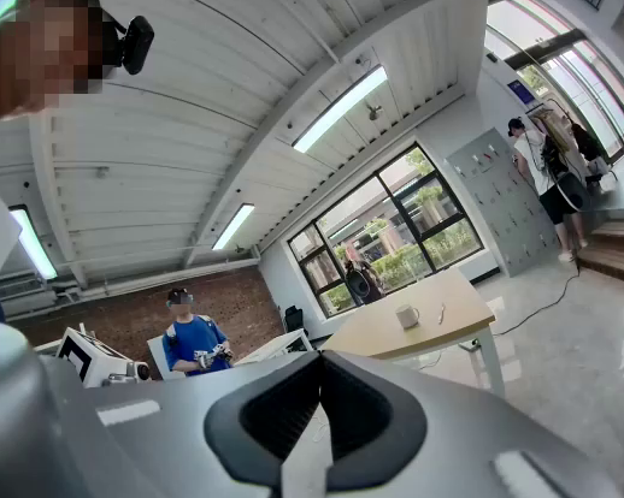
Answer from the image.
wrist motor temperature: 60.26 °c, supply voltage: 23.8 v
Depth to the point near (439, 310), please. Measure in feet.
2.3 feet
please estimate depth for the spot at pixel (258, 335)
Measure in feet.
12.2 feet
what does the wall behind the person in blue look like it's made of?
reddish-brown brick
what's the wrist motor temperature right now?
the wrist motor is at 60.26 °c.
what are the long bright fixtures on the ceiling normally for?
lighting up the room
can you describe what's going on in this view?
it's a tilted wide-angle view of a bright indoor workspace with a white ceiling, strip lights and big windows. a few people are around the room, including one in a blue top with gear on their head and hands. a dark gripper takes up the bottom of the frame, with a light-topped table just beyond it.
